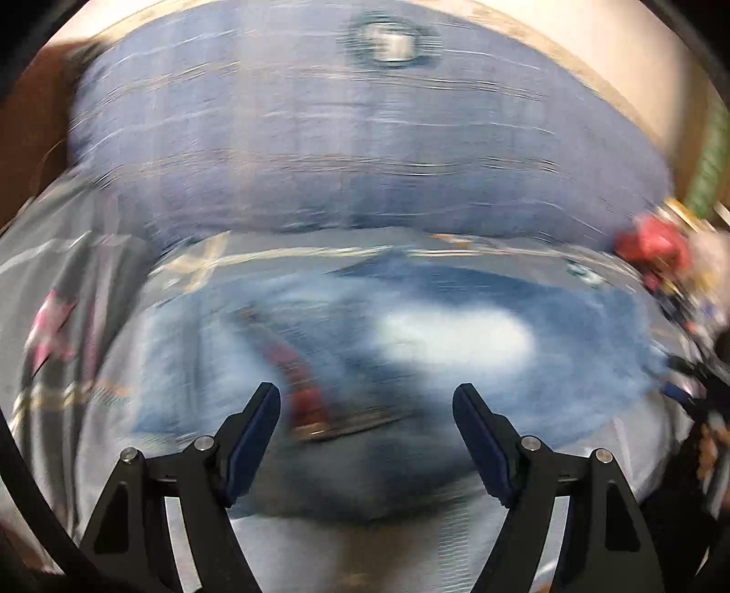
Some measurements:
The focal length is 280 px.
### ok so the spot at x=469, y=207 and the spot at x=307, y=120, which one is further away from the camera in this shot
[A] the spot at x=469, y=207 [B] the spot at x=307, y=120
A

### How far away does the spot at x=437, y=483 sit from the point where this was shot?
[A] 15.6 cm [B] 29.6 cm
A

### Depth to the spot at x=317, y=369, please.
[A] 9.8 cm [B] 28.3 cm [C] 13.9 cm [D] 19.8 cm
D

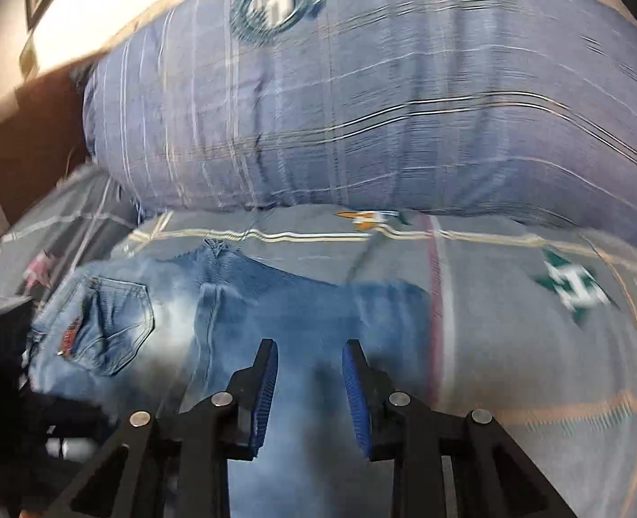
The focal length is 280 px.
### ok so the spot at x=302, y=171 and the spot at x=343, y=89, which one is further away from the camera in this shot
[A] the spot at x=343, y=89 [B] the spot at x=302, y=171
B

### How far away does the spot at x=408, y=182 sit from the point where this was shot?
[A] 28.2 cm [B] 13.4 cm
A

### Depth to the spot at x=486, y=181, please.
[A] 11.7 cm [B] 5.4 cm [C] 25.2 cm
C

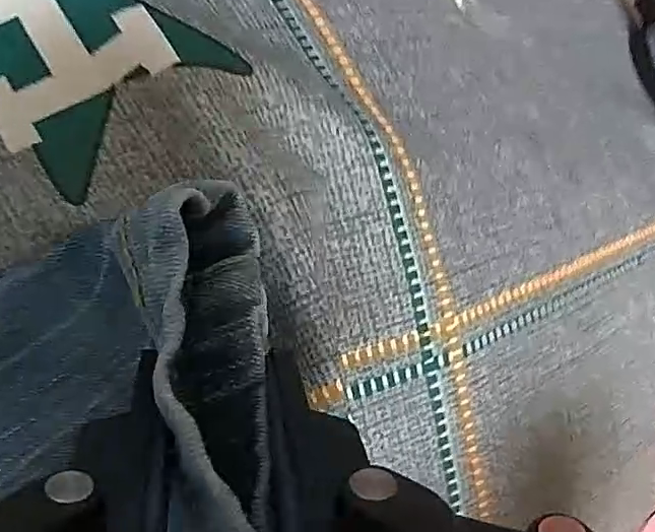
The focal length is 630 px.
### ok so the spot at x=436, y=20 and the spot at x=172, y=21, which one is further away from the camera in this shot
[A] the spot at x=436, y=20 [B] the spot at x=172, y=21
A

### How far away does the spot at x=453, y=388 sit from the point where this was shot?
[A] 10.7 cm [B] 19.1 cm
B

### Depth to the spot at x=140, y=56, please.
[A] 16.8 cm [B] 28.6 cm
A

